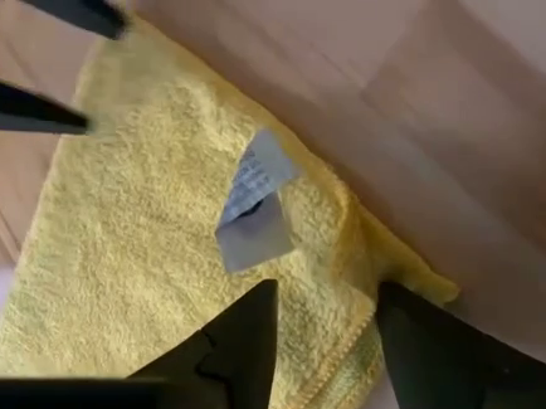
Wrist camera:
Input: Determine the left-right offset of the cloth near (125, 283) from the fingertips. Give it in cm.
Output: Centering the tool tip on the cloth near (125, 283) calls for a sideways translation of 7.5 cm to the left.
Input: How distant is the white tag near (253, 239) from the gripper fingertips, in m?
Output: Distance from the claw tips to the white tag near (253, 239) is estimated at 0.031 m.
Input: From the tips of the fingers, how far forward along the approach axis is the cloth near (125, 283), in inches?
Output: The along-axis distance from the fingertips to the cloth near (125, 283) works out to 1.5 in.
